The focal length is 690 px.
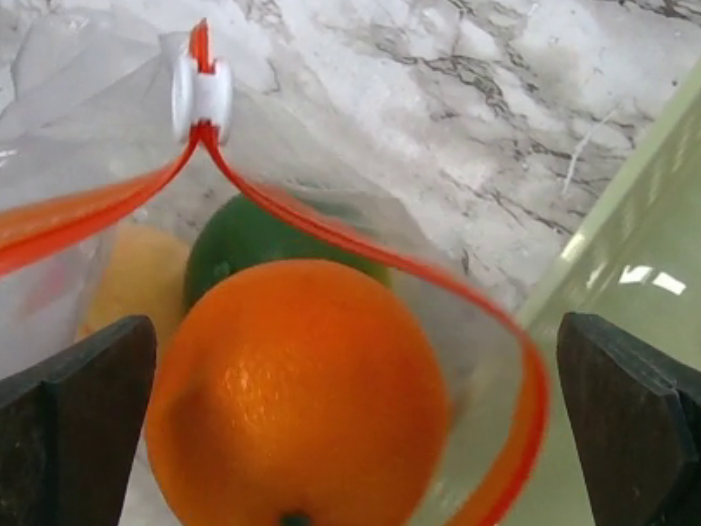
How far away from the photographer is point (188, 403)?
0.146m

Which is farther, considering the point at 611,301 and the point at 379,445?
the point at 611,301

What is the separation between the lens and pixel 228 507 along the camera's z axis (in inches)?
5.61

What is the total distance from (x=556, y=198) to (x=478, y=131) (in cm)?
4.4

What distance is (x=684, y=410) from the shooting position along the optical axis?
3.54 inches

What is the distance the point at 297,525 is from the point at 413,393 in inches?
1.42

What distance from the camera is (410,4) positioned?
0.301 metres

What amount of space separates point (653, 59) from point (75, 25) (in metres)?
0.284

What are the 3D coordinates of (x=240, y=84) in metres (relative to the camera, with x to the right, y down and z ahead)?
(-0.052, -0.085, 0.326)

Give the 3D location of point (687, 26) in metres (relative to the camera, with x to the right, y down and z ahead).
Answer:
(0.133, -0.093, 0.259)

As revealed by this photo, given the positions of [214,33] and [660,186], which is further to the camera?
[214,33]

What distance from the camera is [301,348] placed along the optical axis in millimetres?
142

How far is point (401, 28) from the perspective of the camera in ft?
0.986

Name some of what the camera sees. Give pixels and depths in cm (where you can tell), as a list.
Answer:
- white slider [202,94]
- zip-top bag [21,170]
- orange zipper track [521,405]
- pale green tray [696,170]: 25.0 cm

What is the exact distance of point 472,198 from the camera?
0.924 ft

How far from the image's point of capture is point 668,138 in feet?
0.607

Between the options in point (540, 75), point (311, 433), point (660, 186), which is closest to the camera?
point (311, 433)

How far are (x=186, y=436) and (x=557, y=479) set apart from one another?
0.537ft
